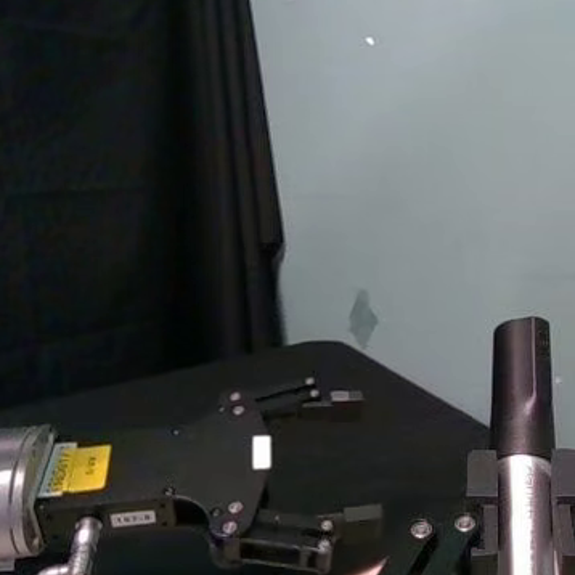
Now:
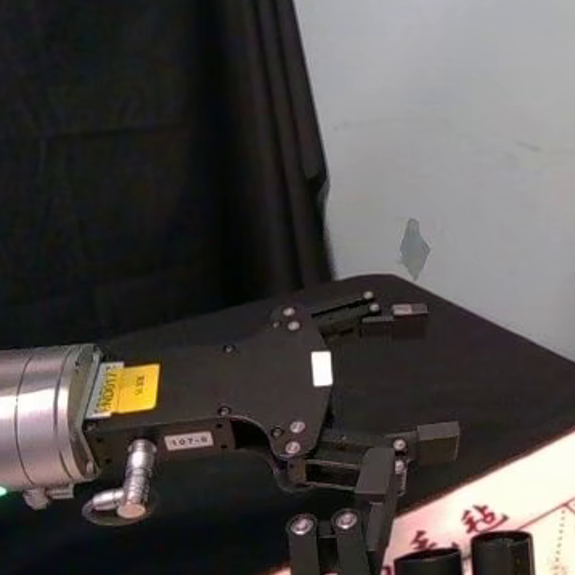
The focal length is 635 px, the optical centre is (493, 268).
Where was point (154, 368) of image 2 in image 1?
[106, 449]
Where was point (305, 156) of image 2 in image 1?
[263, 223]
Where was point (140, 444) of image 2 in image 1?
[87, 521]
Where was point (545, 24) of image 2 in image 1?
[489, 129]
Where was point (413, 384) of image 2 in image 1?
[352, 456]
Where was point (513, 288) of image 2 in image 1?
[453, 364]
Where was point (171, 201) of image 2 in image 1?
[126, 261]
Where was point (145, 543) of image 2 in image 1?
out of view
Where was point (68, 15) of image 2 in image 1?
[40, 82]
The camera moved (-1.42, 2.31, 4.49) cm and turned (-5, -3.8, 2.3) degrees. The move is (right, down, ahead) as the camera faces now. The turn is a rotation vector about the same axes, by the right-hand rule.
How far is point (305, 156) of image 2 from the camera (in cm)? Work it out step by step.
In image 1: (263, 223)
Lens distortion: small
Corrected for the turn = (263, 223) rotated by (5, 3.8, -2.3) degrees = (305, 177)
Parallax in y = 177 - 156 = 21 px
Pixels from centre = 177 - 268 = -91 px
Depth = (focal length × move down - pixels from centre × move ahead) / parallax = (635 × 2.31 - (-91) × 4.49) / 21 = (1466.85 - (-408.59)) / 21 = 1875.44 / 21 = 89.3 cm
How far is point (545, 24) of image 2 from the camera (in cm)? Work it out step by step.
In image 1: (489, 129)
Lens distortion: small
Corrected for the turn = (489, 129) rotated by (5, 3.8, -2.3) degrees = (525, 69)
Parallax in y = 69 - 24 = 45 px
Pixels from centre = 69 - 268 = -199 px
Depth = (focal length × move down - pixels from centre × move ahead) / parallax = (635 × 2.31 - (-199) × 4.49) / 45 = (1466.85 - (-893.51)) / 45 = 2360.36 / 45 = 52.5 cm
